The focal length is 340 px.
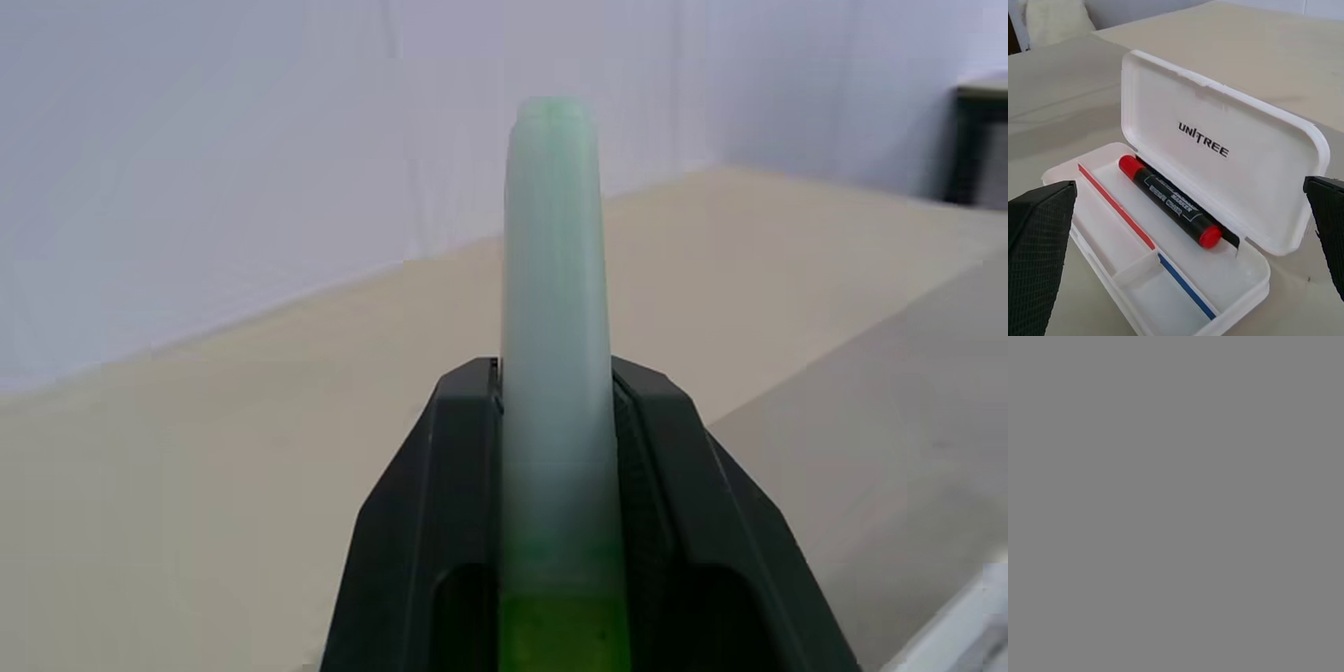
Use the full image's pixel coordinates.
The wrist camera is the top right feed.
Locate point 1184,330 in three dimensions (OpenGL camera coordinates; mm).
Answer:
(5, -93, -192)

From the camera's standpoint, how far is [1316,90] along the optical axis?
0.450m

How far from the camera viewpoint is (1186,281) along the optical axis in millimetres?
209

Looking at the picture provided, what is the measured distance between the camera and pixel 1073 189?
99 mm

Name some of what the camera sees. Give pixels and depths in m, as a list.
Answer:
- slim black red marker (1170, 201): 0.257 m

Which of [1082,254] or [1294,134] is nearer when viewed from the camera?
[1294,134]

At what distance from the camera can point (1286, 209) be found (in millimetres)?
202

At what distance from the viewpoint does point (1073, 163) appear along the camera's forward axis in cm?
30.8

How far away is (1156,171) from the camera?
0.945 ft

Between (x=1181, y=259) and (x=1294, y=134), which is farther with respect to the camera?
(x=1181, y=259)

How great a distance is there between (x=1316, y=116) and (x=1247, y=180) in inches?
8.57

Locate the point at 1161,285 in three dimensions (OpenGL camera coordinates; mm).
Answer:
(-9, -75, -216)

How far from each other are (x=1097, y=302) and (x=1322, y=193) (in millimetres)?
170

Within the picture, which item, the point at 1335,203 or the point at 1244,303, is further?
the point at 1244,303

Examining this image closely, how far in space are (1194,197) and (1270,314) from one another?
9.7 centimetres

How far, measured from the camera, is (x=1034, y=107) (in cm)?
46.6

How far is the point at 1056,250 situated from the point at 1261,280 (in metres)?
0.161

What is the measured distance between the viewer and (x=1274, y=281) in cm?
22.0
